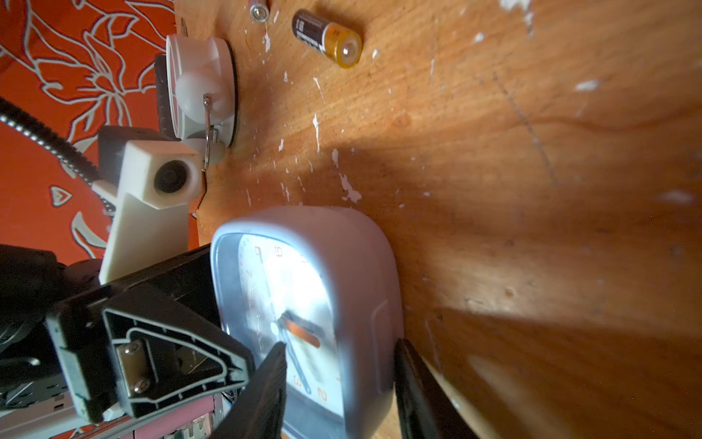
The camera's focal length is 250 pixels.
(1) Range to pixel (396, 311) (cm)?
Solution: 10.0 cm
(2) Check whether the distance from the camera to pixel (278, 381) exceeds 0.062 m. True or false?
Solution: true
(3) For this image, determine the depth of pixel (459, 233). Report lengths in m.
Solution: 0.083 m
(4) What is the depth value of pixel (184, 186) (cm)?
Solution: 14.8 cm
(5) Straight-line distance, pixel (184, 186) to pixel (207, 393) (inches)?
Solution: 4.4 in
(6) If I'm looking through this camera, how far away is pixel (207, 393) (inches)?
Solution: 5.4 in
